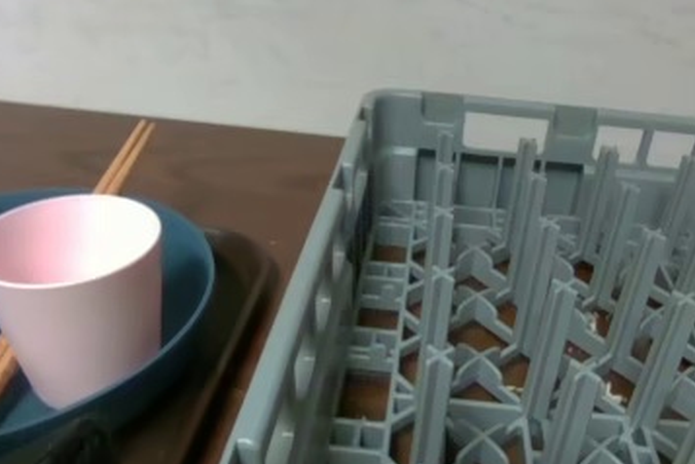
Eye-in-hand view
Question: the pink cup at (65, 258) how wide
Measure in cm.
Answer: 7.2 centimetres

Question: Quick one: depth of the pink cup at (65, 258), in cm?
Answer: 30.6 centimetres

